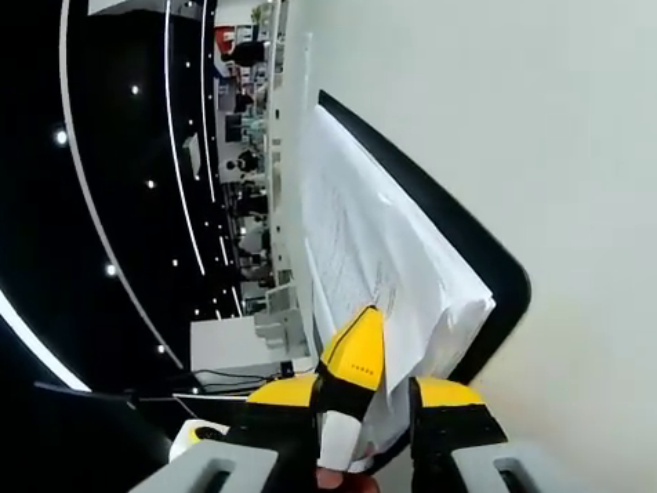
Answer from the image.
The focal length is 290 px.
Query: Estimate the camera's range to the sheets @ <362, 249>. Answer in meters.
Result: About 0.186 m
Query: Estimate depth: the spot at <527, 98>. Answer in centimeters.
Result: About 6.0 cm
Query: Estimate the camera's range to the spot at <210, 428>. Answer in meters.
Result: About 0.150 m
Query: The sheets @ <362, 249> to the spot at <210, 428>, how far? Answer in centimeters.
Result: About 15.6 cm
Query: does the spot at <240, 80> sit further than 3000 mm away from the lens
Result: Yes
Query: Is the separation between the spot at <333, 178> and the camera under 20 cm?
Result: No
